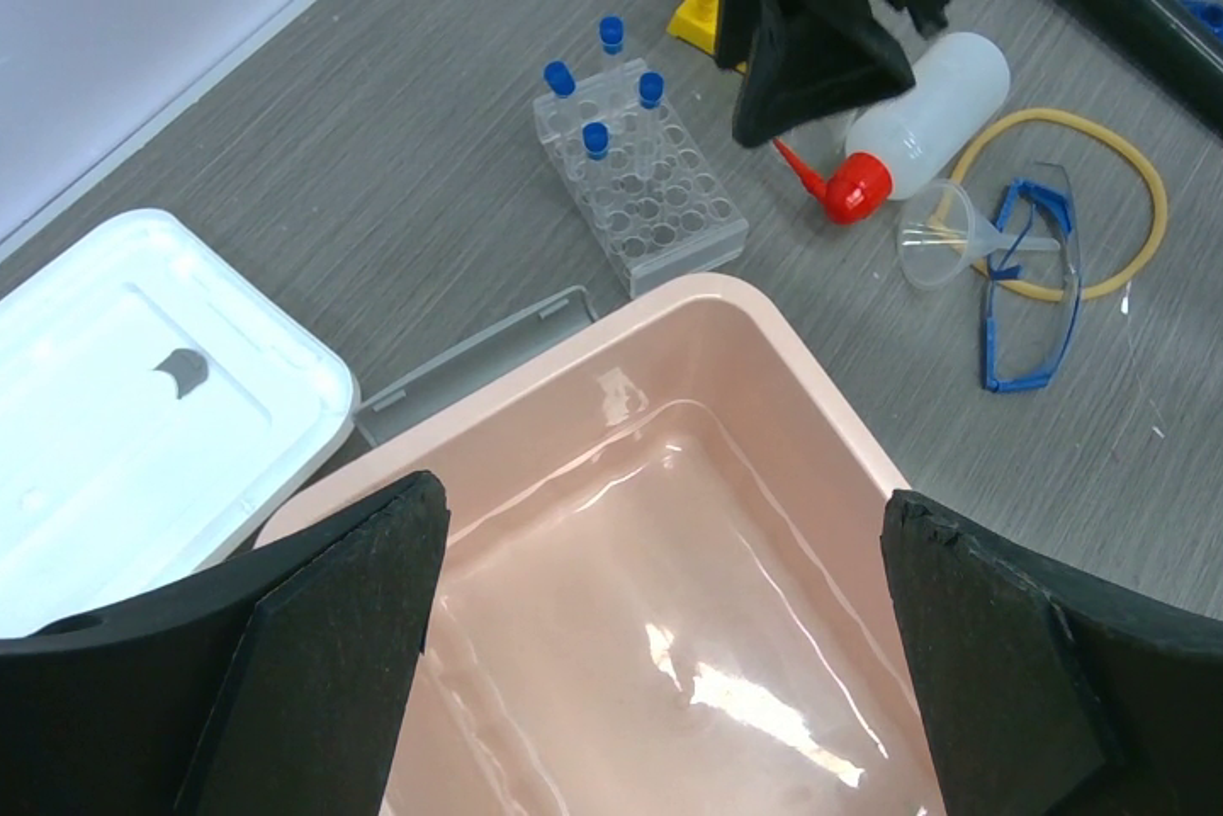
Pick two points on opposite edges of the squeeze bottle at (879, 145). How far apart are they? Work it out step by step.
True span ≈ 15.0 cm
Endpoints: (809, 191), (1007, 64)
Span in the image = sqrt((1007 - 809)^2 + (191 - 64)^2) = 235 px
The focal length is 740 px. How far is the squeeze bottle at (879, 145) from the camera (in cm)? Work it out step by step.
Depth = focal length * true span / span in the image = 740 * 15.0 / 235 = 47.2 cm
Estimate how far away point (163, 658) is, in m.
0.07
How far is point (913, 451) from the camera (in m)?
0.43
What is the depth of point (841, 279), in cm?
45.6
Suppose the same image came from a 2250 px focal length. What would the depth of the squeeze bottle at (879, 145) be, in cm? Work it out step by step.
Depth = focal length * true span / span in the image = 2250 * 15.0 / 235 = 143.6 cm
